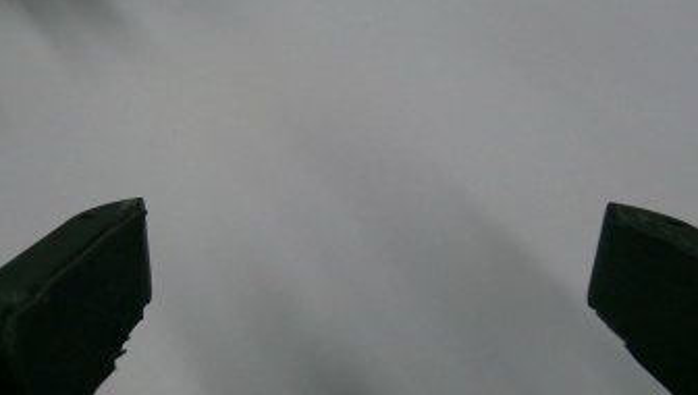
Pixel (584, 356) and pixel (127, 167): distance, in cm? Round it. 20 cm.
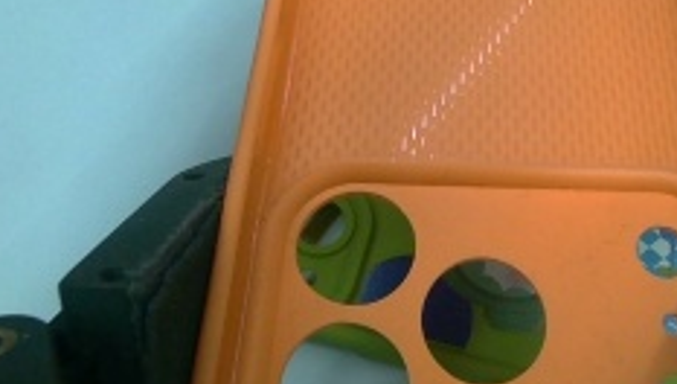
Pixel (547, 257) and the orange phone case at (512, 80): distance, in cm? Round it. 3 cm.
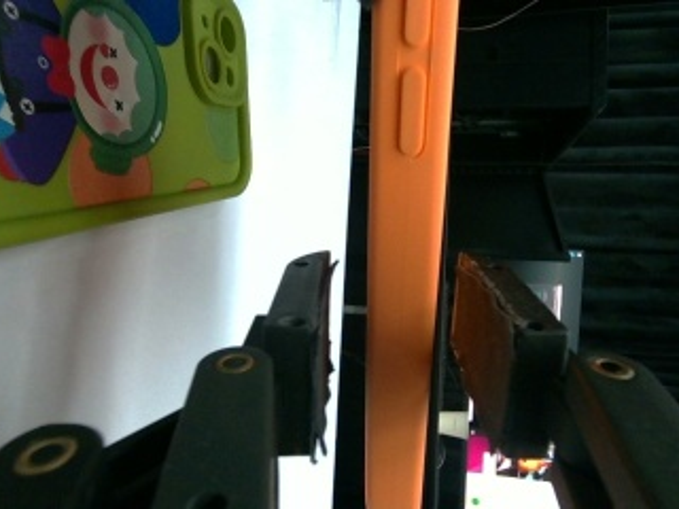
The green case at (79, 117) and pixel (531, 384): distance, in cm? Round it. 11 cm.
